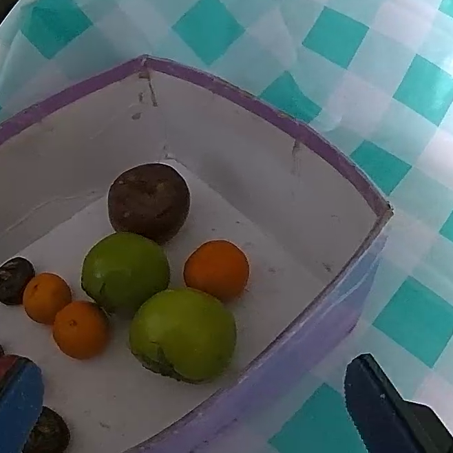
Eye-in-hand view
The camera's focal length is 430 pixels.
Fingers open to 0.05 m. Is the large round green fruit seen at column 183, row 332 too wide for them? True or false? True
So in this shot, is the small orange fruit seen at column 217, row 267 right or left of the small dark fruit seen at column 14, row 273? right
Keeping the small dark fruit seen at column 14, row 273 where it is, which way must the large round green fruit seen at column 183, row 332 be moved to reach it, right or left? left
